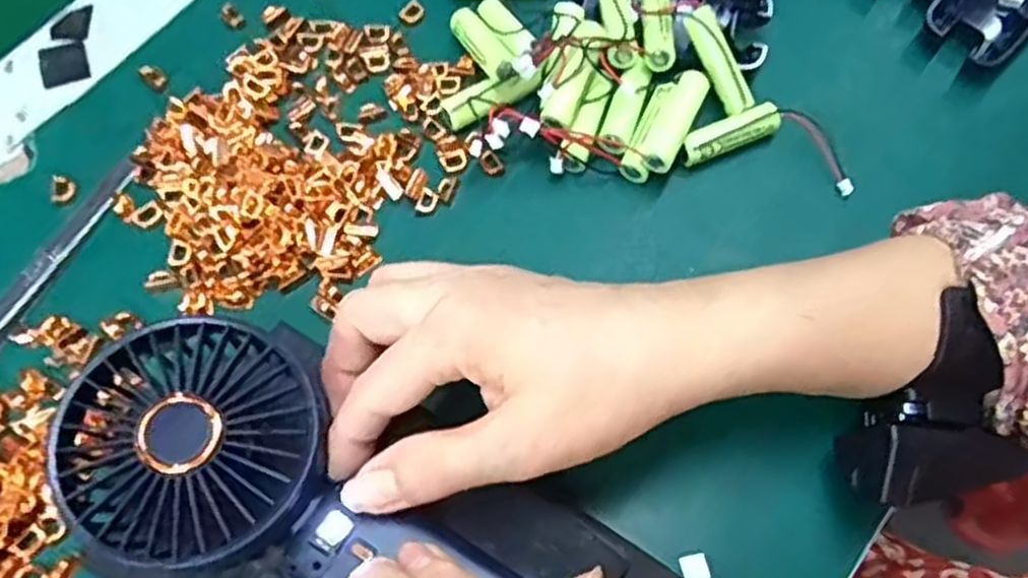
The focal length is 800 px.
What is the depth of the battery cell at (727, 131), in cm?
36.9
